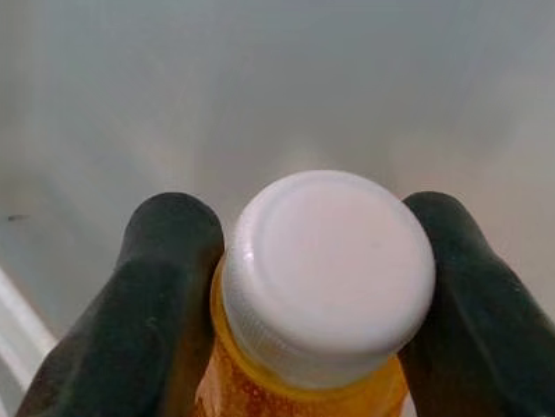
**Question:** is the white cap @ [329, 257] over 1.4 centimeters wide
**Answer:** Yes.

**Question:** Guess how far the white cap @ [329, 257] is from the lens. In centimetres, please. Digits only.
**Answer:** 7.1

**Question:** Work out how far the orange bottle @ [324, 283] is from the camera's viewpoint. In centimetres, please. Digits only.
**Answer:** 7.0

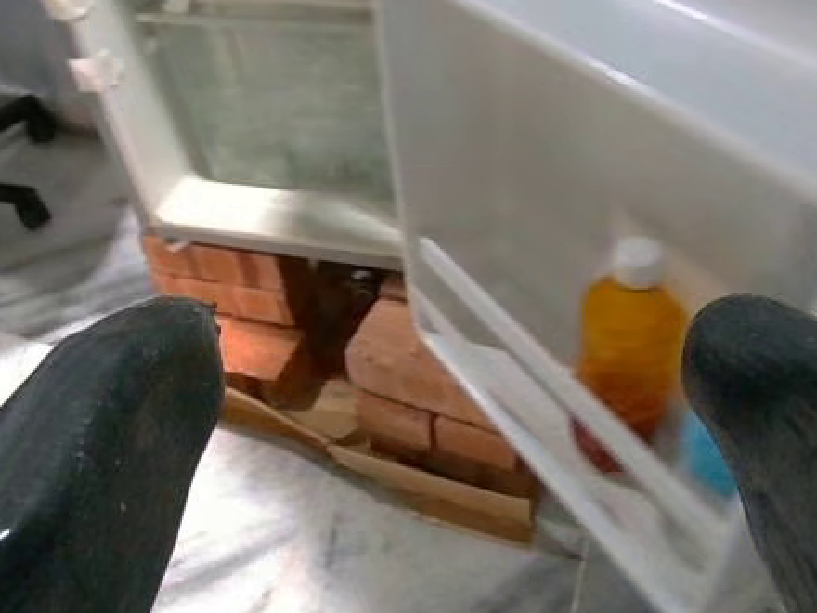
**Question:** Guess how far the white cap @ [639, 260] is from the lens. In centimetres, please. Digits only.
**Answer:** 46.5

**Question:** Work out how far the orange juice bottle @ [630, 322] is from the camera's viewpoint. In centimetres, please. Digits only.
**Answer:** 48.0

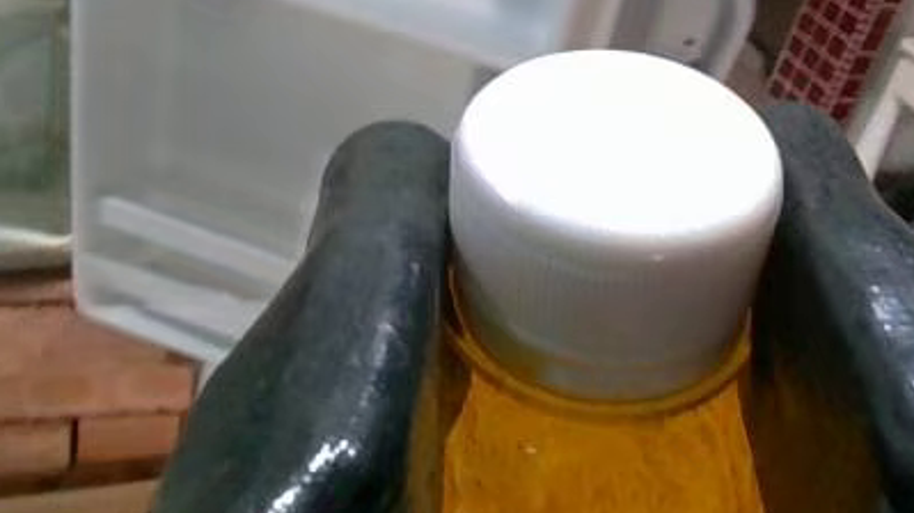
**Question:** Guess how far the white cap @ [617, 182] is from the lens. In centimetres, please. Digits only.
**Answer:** 7.4

